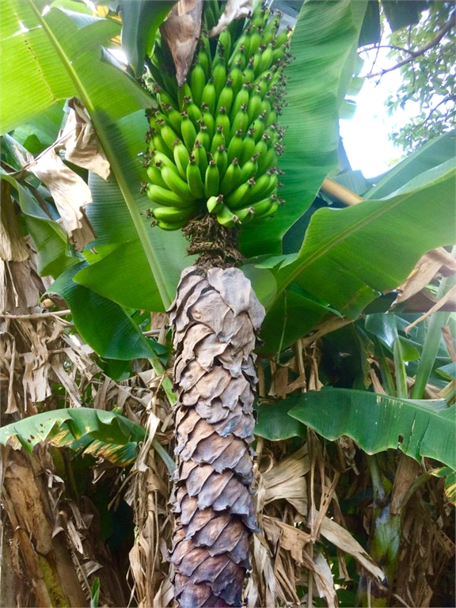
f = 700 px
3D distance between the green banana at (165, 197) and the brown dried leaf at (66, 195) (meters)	0.3
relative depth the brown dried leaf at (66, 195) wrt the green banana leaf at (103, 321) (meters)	-0.3
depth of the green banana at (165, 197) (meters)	1.8
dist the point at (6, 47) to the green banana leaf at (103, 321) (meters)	0.8
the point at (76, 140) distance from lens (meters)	1.8
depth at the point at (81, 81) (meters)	1.9
